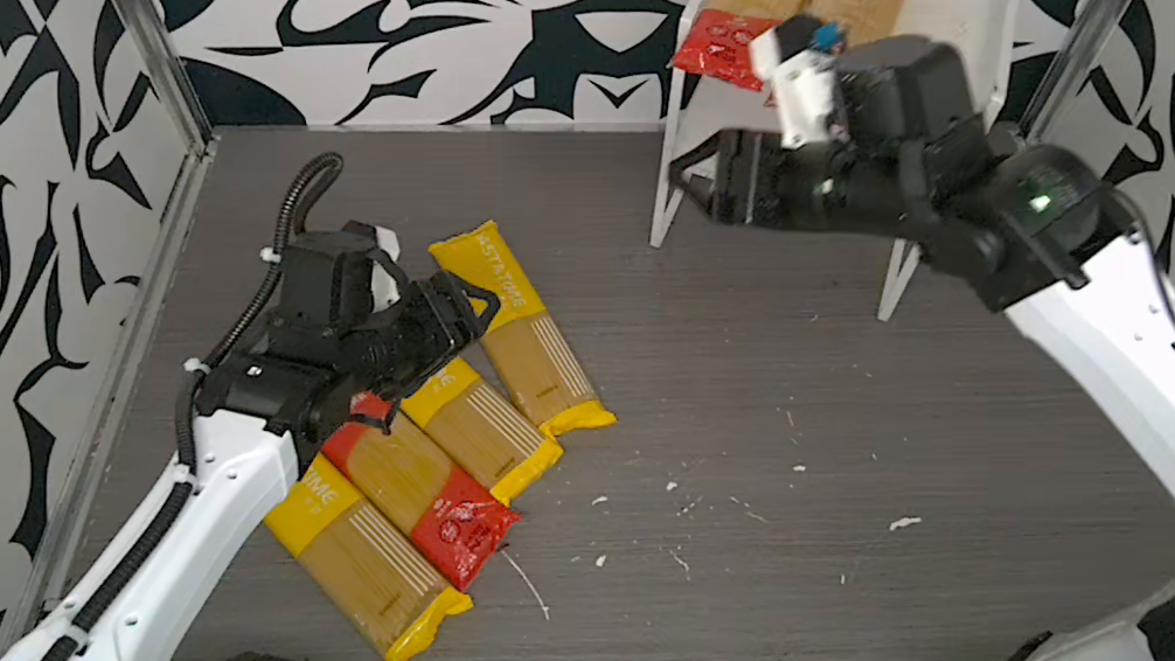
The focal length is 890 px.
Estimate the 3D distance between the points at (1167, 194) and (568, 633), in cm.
82.3
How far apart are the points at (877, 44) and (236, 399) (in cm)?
44.7
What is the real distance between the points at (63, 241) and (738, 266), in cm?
77.5
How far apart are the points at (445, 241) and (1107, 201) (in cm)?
76.7
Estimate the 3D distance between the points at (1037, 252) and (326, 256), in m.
0.439
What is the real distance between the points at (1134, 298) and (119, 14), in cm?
111.0
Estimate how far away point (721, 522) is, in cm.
89.5
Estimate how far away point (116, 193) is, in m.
1.086
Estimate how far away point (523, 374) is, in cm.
98.0
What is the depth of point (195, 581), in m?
0.485
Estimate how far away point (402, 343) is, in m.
0.702
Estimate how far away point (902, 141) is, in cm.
50.3
